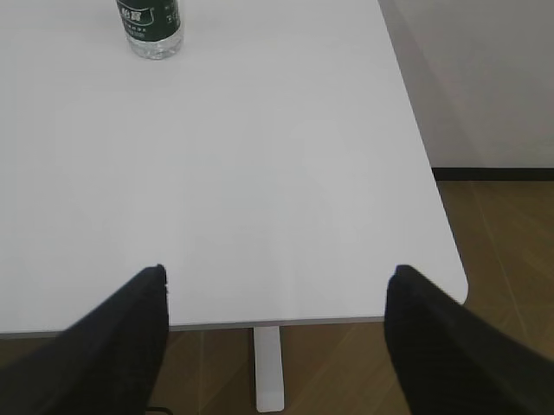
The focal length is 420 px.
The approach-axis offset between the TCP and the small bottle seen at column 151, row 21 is 34.5 cm.
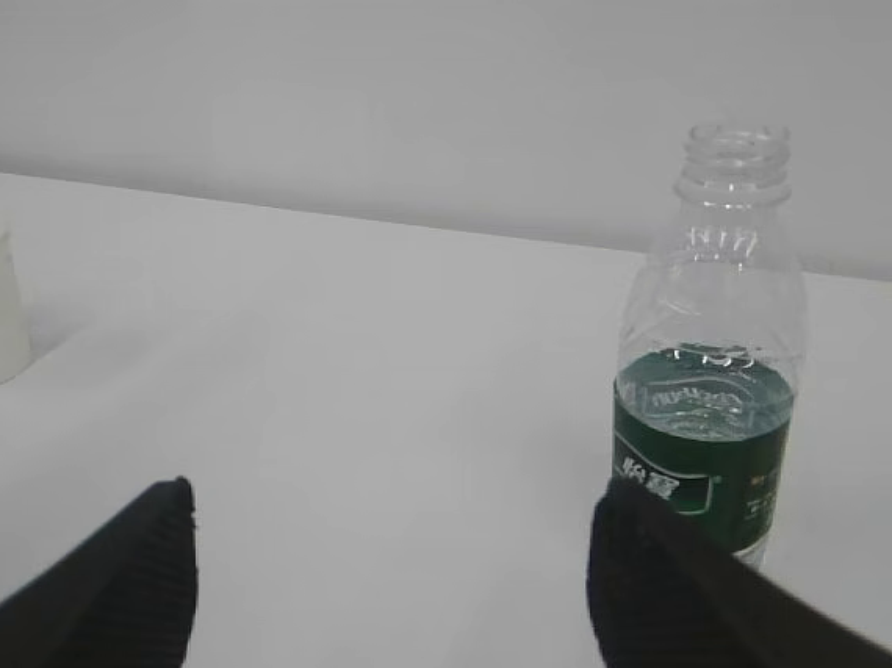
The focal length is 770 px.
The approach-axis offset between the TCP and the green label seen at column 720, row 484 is 11.0 cm.
